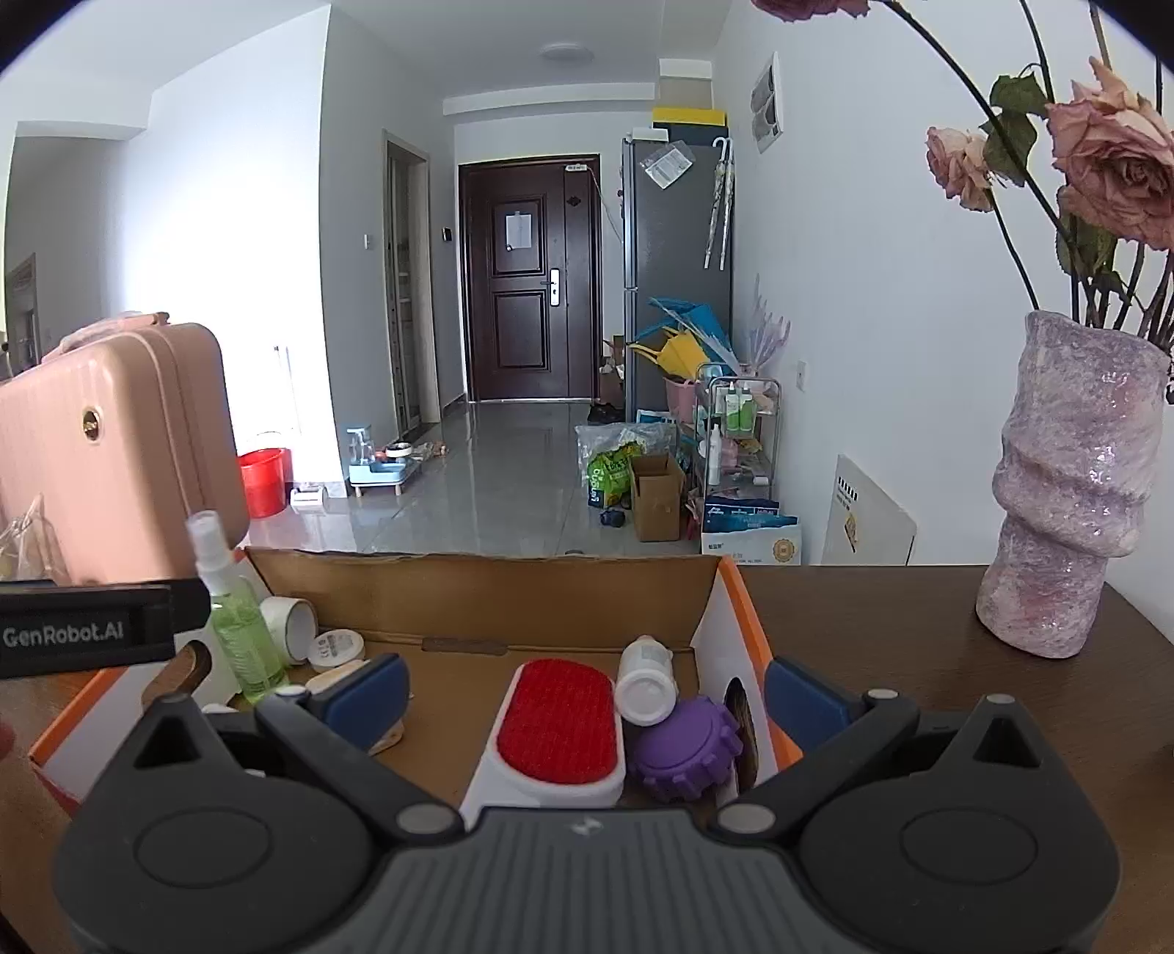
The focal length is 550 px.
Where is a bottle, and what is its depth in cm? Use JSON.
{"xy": [238, 624], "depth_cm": 25.1}
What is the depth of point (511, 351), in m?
4.478
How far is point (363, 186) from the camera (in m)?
2.443
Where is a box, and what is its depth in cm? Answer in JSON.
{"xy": [658, 481], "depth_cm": 209.0}
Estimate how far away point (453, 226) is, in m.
3.940
